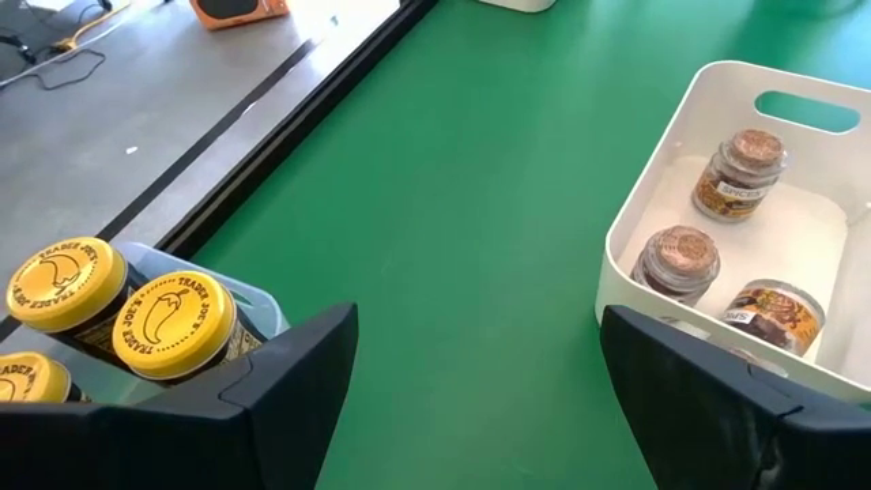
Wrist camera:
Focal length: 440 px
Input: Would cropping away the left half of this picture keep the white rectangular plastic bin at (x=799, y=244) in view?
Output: yes
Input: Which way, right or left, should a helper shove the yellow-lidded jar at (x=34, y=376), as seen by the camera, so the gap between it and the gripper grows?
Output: left
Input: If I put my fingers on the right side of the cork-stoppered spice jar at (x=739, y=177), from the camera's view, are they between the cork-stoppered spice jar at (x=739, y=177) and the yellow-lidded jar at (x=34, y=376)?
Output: no
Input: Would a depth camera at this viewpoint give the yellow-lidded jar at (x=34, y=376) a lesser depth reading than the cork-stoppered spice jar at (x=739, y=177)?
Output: yes
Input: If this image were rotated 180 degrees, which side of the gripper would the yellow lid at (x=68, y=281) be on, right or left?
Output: right
